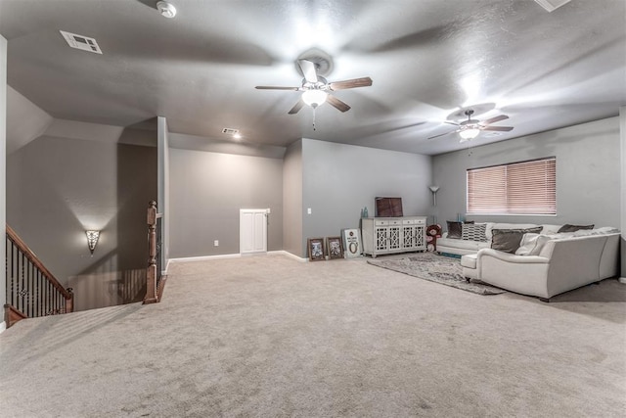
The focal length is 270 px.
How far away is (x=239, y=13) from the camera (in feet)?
6.63

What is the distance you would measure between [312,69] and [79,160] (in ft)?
15.7

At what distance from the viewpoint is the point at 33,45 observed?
242 cm

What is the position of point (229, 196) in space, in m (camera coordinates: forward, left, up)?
(5.94, 1.84, 0.28)

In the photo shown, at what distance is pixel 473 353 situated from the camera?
201cm

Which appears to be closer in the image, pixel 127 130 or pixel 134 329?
pixel 134 329

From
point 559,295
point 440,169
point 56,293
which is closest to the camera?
point 559,295

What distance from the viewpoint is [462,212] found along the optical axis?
21.9 ft

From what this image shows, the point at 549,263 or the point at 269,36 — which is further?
the point at 549,263

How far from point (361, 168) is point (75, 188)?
222 inches

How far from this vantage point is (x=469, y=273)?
391 cm

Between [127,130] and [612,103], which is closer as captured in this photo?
[612,103]

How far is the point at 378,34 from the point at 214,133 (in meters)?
3.78

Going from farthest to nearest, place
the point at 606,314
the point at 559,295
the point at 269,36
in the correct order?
1. the point at 559,295
2. the point at 606,314
3. the point at 269,36

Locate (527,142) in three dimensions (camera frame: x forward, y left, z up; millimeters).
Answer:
(5398, -4306, 1334)

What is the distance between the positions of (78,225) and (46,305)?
136 cm

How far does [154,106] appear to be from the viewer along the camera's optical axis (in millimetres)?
3842

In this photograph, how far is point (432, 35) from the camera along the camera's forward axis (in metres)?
2.31

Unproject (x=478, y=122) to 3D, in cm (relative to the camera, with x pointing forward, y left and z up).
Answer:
(417, -257, 133)

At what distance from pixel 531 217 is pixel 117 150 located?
8153mm

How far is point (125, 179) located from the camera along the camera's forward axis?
5.14m

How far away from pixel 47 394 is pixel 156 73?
2.89 meters

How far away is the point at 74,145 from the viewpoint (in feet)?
15.7
